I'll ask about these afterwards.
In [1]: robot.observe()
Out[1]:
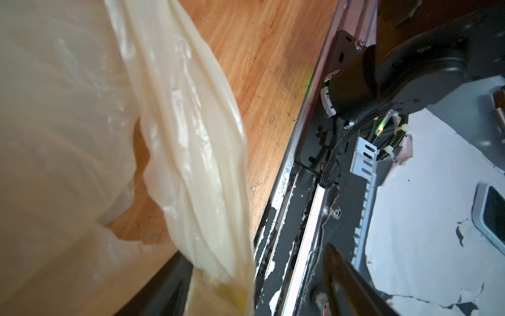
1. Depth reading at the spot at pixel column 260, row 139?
198 mm
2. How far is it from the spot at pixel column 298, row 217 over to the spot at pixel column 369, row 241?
102 mm
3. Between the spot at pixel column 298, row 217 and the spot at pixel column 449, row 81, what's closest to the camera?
the spot at pixel column 449, row 81
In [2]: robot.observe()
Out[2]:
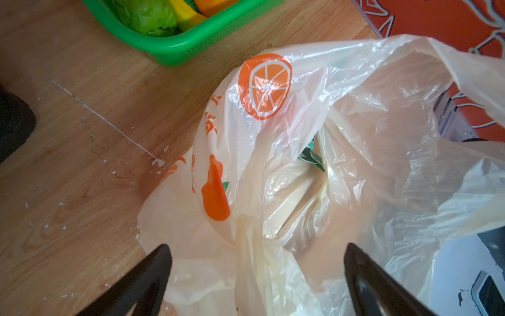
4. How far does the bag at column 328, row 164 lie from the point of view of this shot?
271 mm
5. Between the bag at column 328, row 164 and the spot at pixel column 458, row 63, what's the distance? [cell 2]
164 mm
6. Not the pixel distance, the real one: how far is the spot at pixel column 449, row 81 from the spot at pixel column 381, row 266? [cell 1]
205 mm
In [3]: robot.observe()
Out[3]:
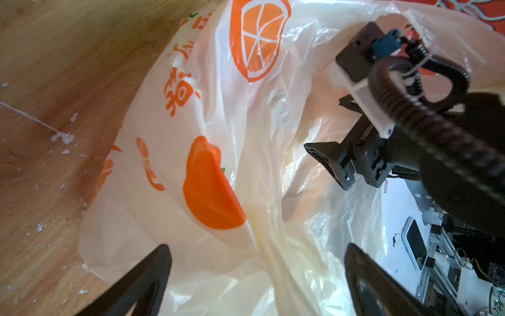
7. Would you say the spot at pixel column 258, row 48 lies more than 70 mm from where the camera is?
yes
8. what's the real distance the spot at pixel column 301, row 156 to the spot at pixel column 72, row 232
304 mm
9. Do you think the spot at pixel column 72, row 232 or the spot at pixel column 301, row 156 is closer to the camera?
the spot at pixel column 72, row 232
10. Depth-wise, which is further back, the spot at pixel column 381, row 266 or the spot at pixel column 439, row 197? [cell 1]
the spot at pixel column 439, row 197
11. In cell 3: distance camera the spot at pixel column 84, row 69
190 mm
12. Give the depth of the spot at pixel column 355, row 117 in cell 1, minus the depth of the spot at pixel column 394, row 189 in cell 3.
-294 mm
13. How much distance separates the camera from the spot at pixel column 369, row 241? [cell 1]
219 mm
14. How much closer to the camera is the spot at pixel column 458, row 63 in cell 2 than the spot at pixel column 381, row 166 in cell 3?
58 mm
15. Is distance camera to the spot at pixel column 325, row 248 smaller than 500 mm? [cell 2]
yes
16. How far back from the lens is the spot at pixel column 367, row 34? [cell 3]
155 mm
